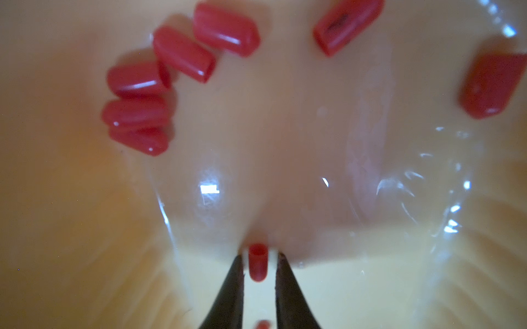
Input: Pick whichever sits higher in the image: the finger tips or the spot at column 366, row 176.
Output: the spot at column 366, row 176
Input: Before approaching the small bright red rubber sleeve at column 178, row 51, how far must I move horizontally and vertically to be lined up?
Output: left: 0.9in / up: 3.6in
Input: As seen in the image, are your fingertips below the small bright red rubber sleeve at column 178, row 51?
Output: yes
